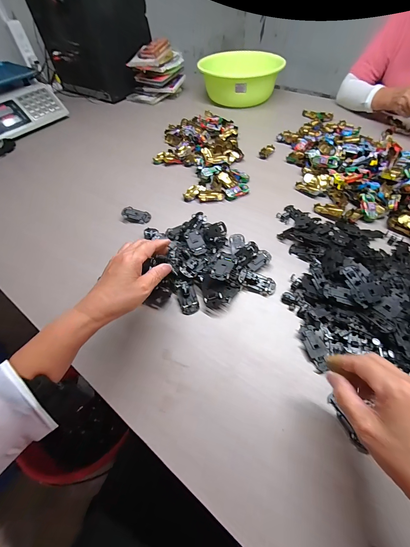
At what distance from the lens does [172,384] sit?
0.352 metres

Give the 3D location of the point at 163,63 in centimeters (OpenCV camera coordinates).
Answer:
(-15.1, -77.8, 88.8)

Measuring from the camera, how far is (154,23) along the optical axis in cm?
171.3

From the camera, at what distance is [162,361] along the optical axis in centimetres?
37.2

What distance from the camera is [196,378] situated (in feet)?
1.165

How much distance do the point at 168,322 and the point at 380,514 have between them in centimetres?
33.2

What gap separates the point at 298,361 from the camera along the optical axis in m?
0.356

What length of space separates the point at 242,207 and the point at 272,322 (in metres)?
0.294

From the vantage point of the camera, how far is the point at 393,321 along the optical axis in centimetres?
35.4

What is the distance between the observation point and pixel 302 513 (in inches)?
10.77

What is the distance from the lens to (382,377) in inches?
8.48

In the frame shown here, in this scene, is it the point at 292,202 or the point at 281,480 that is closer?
the point at 281,480

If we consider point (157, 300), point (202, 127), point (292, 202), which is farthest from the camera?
point (202, 127)

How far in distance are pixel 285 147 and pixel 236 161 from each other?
0.162 meters

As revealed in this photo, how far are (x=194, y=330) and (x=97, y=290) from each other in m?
0.165

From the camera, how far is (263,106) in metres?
0.917

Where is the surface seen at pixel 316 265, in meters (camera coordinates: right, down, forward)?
(0.205, -0.014, 0.440)

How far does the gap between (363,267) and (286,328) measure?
17.0cm

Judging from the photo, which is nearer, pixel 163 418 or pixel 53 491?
pixel 163 418

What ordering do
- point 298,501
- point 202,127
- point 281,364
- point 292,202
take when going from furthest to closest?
point 202,127
point 292,202
point 281,364
point 298,501

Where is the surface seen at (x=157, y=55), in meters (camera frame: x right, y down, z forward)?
(-0.170, -0.794, 0.873)

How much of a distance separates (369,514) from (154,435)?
24.7 cm

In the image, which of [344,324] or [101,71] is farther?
[101,71]
